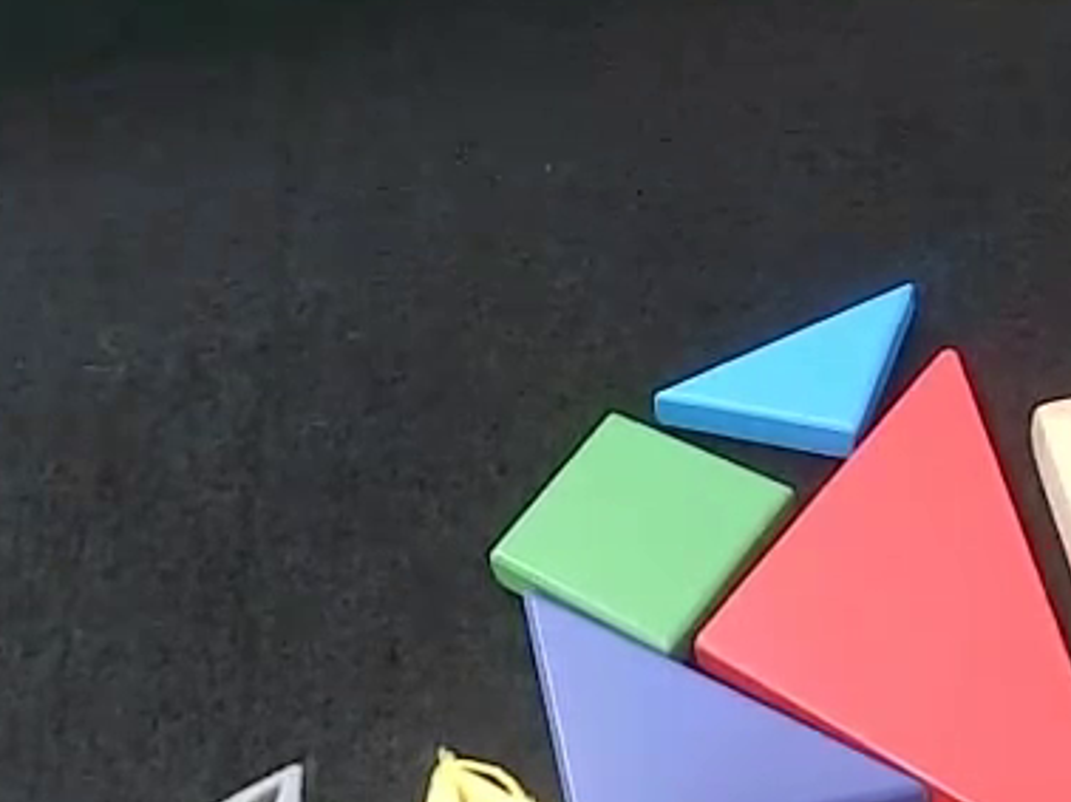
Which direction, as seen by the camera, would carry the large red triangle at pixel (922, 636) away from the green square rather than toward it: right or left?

Right.

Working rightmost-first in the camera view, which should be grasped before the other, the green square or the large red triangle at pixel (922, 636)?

The large red triangle.

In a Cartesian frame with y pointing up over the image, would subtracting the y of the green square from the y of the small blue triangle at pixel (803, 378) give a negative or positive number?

Positive.

